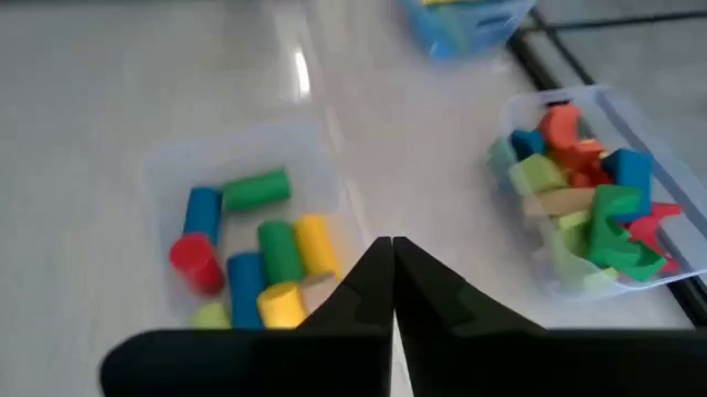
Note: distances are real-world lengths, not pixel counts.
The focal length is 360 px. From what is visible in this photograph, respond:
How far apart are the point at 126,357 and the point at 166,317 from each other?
303 millimetres

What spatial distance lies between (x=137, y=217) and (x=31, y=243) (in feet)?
0.28

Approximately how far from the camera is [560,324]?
1.071ft

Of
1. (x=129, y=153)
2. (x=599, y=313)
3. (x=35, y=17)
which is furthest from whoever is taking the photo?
(x=35, y=17)

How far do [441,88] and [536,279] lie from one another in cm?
25.3

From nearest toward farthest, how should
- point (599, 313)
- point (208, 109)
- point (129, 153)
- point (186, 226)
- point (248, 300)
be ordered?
point (248, 300)
point (186, 226)
point (599, 313)
point (129, 153)
point (208, 109)

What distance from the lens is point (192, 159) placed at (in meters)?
0.37

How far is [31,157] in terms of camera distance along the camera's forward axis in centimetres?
35.3

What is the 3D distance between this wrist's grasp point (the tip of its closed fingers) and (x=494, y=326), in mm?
53

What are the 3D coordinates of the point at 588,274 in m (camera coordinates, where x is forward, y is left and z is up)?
(0.286, -0.189, -0.061)

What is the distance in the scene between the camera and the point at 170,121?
15.37 inches

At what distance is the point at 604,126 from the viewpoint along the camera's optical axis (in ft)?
1.26

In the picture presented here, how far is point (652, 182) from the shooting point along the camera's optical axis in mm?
341

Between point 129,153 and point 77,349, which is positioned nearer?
point 77,349

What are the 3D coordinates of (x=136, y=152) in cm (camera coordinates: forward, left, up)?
(36.8, 22.1, 4.7)

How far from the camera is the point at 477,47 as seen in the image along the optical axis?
47.6 cm

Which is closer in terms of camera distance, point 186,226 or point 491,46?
point 186,226

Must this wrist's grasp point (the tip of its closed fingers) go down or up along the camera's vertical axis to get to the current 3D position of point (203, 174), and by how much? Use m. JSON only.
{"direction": "up", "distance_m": 0.043}

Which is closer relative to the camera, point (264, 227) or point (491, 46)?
point (264, 227)

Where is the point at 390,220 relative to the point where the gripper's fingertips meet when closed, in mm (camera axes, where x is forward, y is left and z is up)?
(251, -28, -3)

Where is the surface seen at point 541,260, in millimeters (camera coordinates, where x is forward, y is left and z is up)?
(336, -179, -59)

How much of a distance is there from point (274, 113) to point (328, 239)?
0.18 metres

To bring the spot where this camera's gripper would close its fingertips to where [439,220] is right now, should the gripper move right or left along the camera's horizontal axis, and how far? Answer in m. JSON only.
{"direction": "right", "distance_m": 0.078}

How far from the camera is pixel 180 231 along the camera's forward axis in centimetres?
33.2

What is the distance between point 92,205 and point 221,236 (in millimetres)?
127

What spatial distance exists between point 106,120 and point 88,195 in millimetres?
93

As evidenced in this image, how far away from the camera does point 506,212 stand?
37.7 cm
